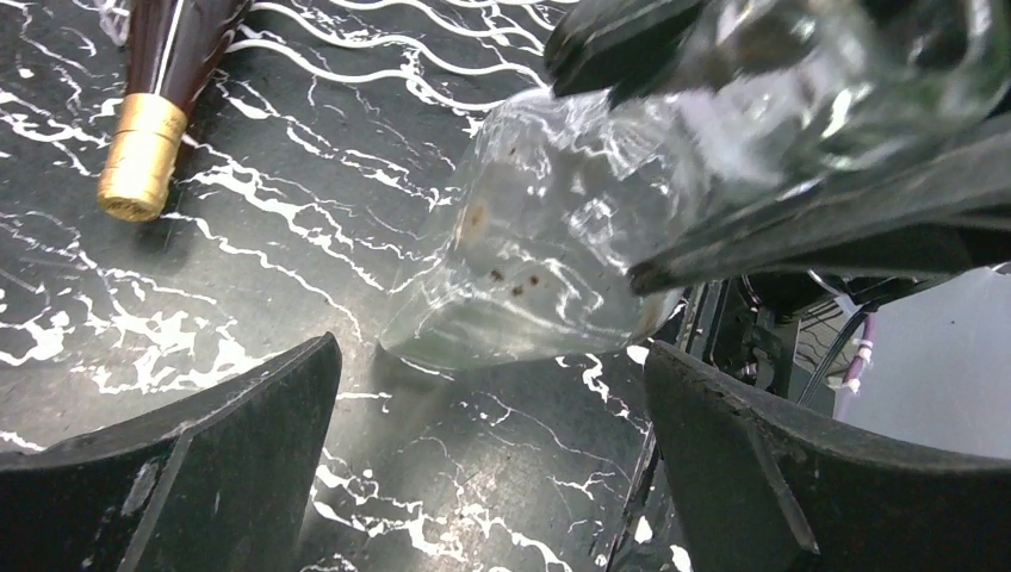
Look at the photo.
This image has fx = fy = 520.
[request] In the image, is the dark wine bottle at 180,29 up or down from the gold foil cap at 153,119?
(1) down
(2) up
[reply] 2
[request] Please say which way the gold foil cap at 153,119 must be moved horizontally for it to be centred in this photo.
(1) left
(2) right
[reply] 2
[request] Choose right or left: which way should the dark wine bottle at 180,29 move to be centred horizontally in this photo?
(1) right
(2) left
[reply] 1
